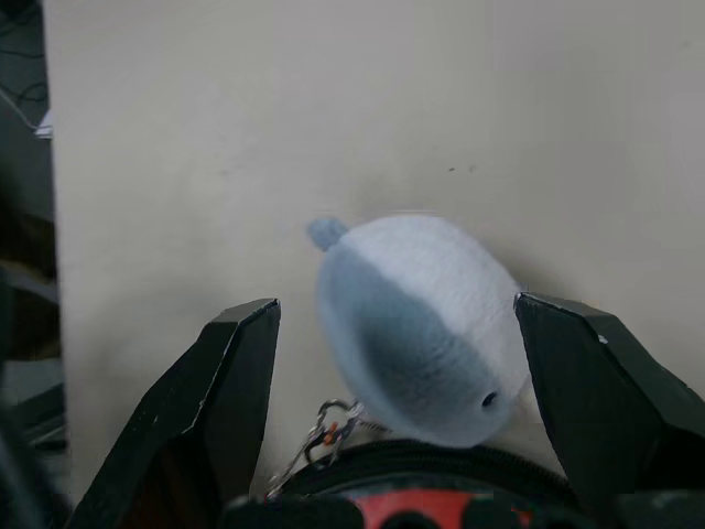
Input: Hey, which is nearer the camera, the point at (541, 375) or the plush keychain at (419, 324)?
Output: The point at (541, 375).
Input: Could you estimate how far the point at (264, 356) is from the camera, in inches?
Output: 3.6 inches.
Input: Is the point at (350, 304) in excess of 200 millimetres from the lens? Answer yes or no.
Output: No.
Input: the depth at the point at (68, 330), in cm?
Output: 22.9 centimetres.
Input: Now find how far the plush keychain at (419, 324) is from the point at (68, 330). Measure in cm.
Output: 20.2 centimetres.
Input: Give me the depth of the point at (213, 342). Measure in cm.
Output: 7.5 centimetres.
